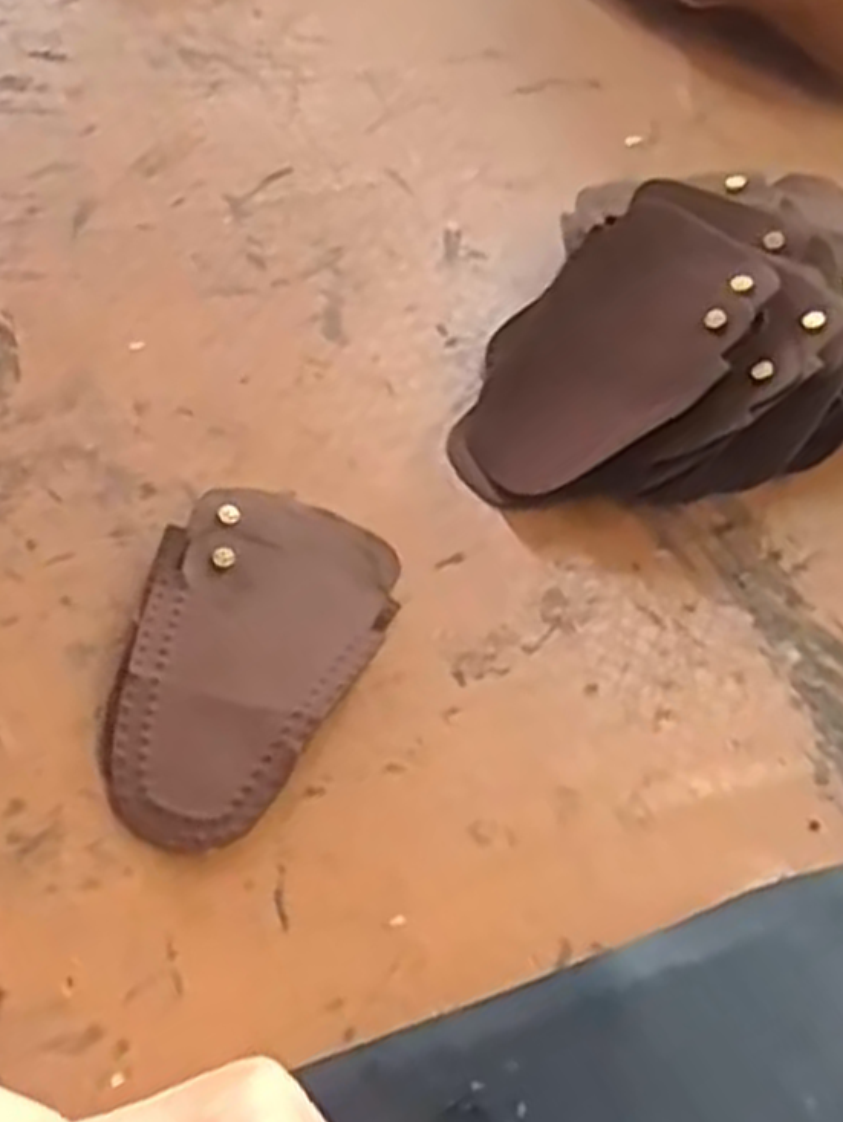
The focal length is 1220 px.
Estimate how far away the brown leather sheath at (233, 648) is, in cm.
46.3
